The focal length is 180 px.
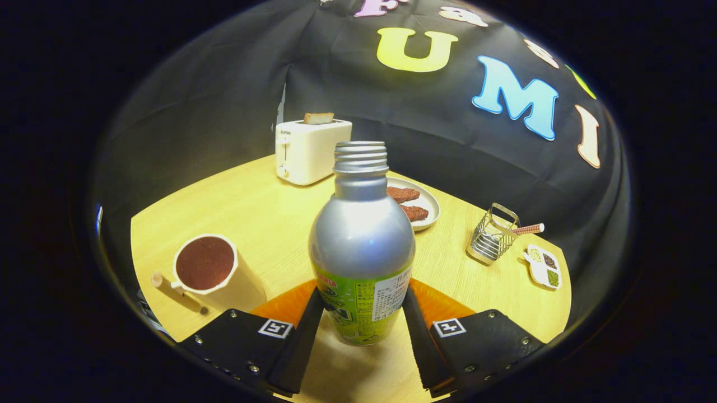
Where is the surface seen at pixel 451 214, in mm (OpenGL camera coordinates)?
(219, -15, -421)

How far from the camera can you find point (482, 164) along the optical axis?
51.2cm

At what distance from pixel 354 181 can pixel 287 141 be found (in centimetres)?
38.7

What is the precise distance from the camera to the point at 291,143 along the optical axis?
15.28 inches

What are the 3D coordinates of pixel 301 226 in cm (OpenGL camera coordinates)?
(-11.7, -3.8, -33.3)

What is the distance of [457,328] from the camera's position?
6.0 cm

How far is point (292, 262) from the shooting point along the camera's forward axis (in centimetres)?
25.9

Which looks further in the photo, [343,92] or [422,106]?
[343,92]

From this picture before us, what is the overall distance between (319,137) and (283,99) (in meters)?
0.761

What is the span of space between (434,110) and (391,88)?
19.4 cm

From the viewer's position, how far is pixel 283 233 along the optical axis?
31.2 centimetres

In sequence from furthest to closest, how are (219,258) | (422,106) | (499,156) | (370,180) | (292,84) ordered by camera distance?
(292,84) → (422,106) → (499,156) → (219,258) → (370,180)

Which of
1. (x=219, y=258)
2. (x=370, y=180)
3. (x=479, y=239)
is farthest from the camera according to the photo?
(x=479, y=239)

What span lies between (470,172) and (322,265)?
0.630 meters

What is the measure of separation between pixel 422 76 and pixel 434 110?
16.3 centimetres

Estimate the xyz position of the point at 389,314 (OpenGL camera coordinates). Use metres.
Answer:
(0.019, -0.087, -0.110)

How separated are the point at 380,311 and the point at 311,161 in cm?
41.4

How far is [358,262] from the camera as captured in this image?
82mm

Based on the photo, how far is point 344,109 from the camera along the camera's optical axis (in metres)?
0.688

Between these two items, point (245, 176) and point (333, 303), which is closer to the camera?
point (333, 303)

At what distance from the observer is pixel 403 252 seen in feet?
0.292

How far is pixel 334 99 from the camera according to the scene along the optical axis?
0.682 m

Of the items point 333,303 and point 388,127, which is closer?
point 333,303
